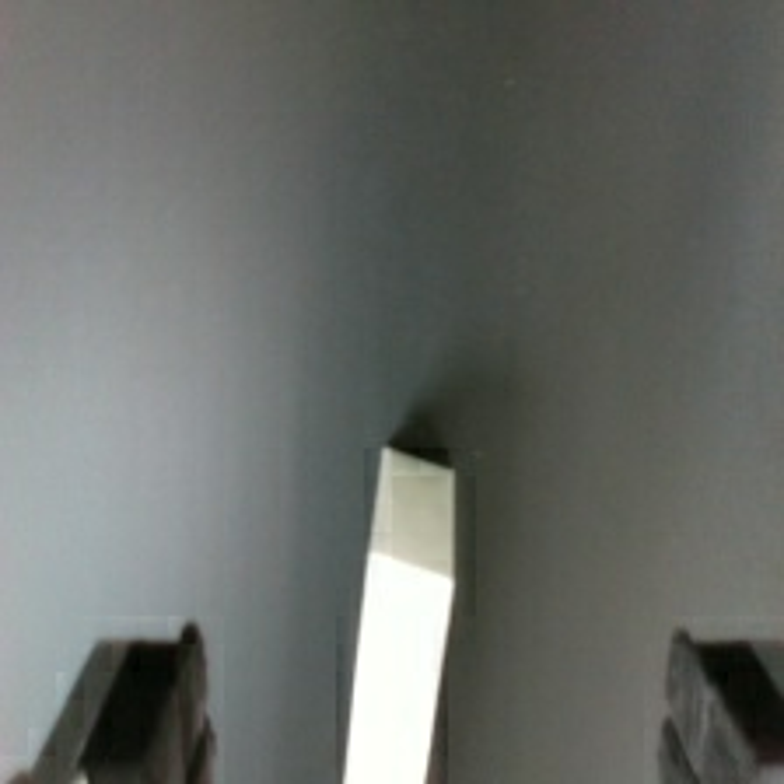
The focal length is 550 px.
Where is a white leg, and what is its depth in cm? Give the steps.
Position in the image: (411, 614)
Edge pixels: (360, 615), (447, 624)
Apparent size = sqrt((447 - 360)^2 + (624 - 615)^2) = 87 px
Physical size ≈ 2.1 cm
Distance from the camera = focal length * physical size / apparent size = 550 * 2.1 / 87 = 13.3 cm
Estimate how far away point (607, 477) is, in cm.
15.6
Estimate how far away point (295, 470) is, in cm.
16.4
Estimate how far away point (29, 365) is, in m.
0.164
